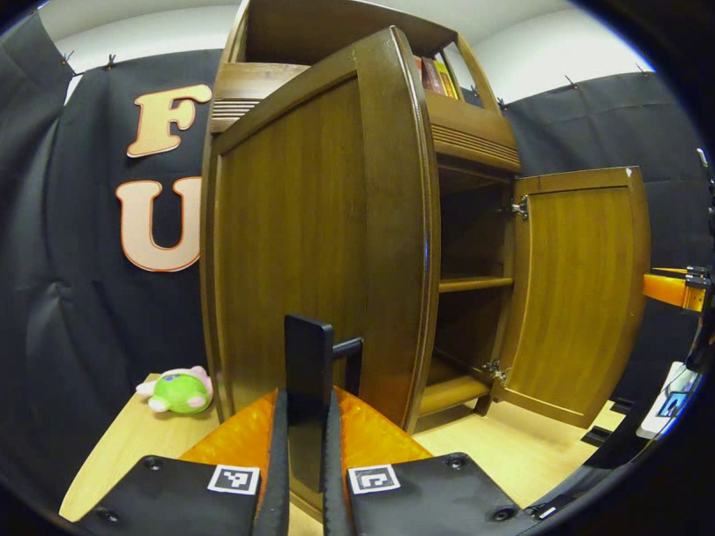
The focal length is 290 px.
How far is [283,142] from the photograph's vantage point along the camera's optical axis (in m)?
0.204

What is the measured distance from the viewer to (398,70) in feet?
0.379

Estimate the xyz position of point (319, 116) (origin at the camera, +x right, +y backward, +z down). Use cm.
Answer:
(-2.1, -16.8, -11.8)

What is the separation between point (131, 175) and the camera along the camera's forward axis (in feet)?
2.013

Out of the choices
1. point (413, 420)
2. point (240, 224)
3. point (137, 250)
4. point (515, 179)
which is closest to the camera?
point (413, 420)

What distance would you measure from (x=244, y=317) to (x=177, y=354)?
72.1 centimetres

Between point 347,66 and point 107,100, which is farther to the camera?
point 107,100

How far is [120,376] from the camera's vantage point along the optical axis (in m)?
0.654

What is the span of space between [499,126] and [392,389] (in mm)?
595

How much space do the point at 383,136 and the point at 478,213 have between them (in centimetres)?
55.3

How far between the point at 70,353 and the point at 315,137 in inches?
38.94

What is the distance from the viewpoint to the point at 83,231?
1.857ft

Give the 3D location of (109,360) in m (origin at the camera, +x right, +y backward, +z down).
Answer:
(-0.816, -0.632, 0.374)

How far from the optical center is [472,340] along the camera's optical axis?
0.648 meters

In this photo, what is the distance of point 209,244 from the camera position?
0.310m

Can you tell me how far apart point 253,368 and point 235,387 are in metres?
0.088

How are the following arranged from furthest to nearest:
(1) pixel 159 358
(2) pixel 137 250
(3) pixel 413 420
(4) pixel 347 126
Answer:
1. (1) pixel 159 358
2. (2) pixel 137 250
3. (4) pixel 347 126
4. (3) pixel 413 420

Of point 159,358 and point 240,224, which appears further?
point 159,358

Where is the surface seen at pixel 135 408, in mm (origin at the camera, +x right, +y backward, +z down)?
(-530, -458, 417)

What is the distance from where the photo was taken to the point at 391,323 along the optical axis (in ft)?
0.442

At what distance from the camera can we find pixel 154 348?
0.716m

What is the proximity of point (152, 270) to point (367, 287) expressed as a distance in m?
0.802
